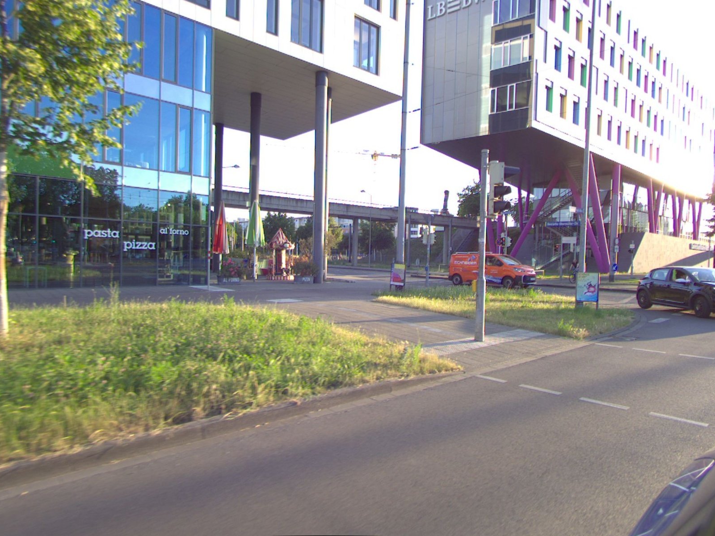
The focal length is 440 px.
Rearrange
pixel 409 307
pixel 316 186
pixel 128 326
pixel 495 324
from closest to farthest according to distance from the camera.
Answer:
pixel 128 326, pixel 495 324, pixel 409 307, pixel 316 186

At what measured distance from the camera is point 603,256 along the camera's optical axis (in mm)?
51926

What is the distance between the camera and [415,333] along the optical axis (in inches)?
334

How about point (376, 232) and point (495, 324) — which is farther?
point (376, 232)

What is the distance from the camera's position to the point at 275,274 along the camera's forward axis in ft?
83.3

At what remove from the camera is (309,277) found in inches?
883

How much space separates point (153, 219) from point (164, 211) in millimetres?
4523

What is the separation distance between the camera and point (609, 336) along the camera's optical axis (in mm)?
9553

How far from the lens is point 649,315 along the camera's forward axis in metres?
13.4

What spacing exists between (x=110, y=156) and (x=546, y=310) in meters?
15.6

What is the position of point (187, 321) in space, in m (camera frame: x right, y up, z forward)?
(-2.79, -0.85, 7.10)

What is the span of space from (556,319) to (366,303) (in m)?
4.68

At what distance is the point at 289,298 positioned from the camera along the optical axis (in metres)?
13.6

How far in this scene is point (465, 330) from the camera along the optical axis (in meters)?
9.14

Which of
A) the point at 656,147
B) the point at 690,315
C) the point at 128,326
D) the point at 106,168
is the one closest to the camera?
the point at 128,326

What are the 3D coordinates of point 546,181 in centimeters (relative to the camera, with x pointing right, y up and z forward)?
(2620, 1161, 6376)

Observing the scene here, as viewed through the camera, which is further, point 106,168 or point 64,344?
point 106,168

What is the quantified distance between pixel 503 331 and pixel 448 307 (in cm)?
272

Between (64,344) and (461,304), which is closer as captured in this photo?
(64,344)

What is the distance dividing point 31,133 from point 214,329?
12.0 feet

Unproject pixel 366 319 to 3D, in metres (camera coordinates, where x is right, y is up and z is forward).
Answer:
(0.18, -1.07, 9.68)

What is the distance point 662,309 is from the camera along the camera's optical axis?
15141 mm

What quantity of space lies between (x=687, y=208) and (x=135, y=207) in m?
76.7
